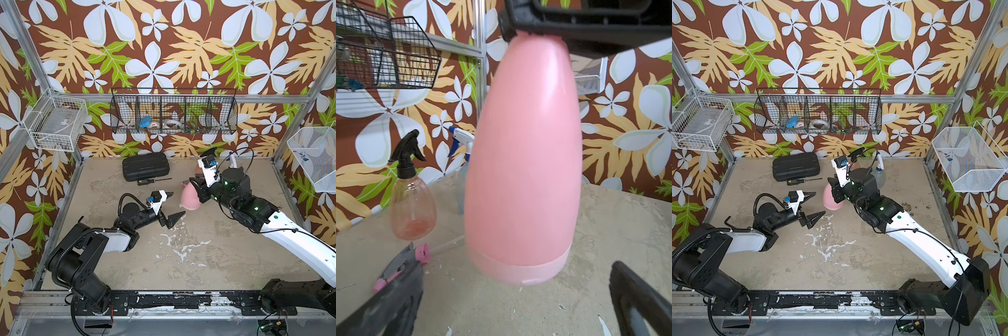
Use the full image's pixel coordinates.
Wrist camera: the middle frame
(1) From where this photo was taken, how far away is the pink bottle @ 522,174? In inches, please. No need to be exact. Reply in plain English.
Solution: The pink bottle @ 522,174 sits about 4 in away.
